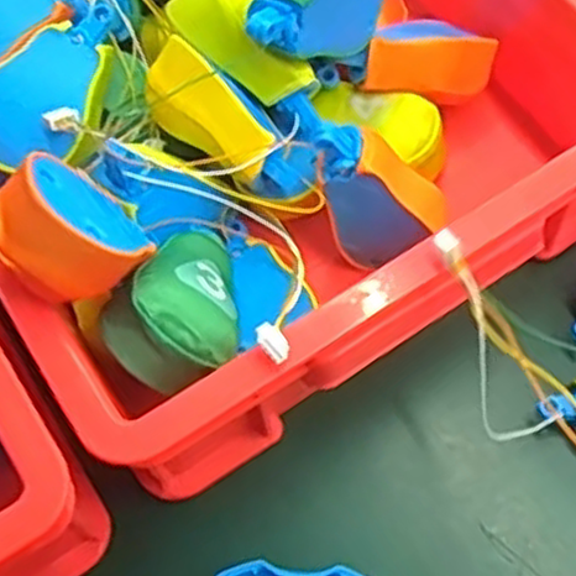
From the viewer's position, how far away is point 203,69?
0.357 metres

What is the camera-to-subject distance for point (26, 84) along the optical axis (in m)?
0.372

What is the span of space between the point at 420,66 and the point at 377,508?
193mm

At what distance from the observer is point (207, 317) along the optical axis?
12.63 inches

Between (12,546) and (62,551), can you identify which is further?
(62,551)

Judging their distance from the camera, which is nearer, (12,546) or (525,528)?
(12,546)

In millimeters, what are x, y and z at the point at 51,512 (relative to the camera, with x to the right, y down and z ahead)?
(-76, 73, 296)

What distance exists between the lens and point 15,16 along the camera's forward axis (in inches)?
14.89

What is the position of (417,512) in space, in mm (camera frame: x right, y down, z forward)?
(53, 91, 358)

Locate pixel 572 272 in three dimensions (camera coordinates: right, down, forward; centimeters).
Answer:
(12.9, -0.7, 39.5)

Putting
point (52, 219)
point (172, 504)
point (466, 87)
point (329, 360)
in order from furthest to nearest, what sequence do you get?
point (466, 87) > point (172, 504) > point (329, 360) > point (52, 219)

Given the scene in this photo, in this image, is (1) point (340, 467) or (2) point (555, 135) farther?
(2) point (555, 135)

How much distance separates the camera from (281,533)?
0.360 m

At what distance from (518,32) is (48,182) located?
0.735ft

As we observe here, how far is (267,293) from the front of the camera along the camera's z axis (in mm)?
365

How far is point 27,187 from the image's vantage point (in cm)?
29.2

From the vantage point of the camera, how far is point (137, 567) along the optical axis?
354 millimetres

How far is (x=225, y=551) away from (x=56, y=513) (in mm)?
85

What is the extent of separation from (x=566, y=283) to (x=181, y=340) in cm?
18.2

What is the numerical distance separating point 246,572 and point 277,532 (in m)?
0.047

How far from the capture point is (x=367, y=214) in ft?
1.195

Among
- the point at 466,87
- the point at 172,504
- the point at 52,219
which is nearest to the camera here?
the point at 52,219

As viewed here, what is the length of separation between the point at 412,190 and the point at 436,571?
0.153 meters
